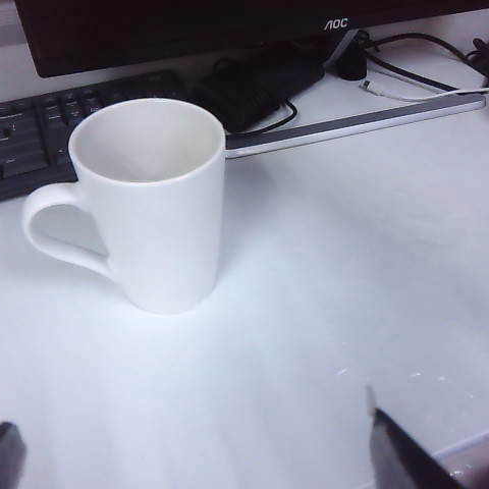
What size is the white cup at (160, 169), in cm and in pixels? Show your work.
Actual span ≈ 12.7 cm
Edge pixels: (102, 274), (197, 106)
Span in pixels = √((197 - 102)² + (274 - 106)²) = 193 px
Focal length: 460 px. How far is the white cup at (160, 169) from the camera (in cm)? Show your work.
Depth = focal length · actual span / span in pixels = 460 · 12.7 / 193 = 30.3 cm
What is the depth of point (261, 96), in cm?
47.6
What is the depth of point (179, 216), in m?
0.253
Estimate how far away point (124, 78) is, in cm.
49.5
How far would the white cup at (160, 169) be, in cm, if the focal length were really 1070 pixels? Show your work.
Depth = focal length · actual span / span in pixels = 1070 · 12.7 / 193 = 70.4 cm
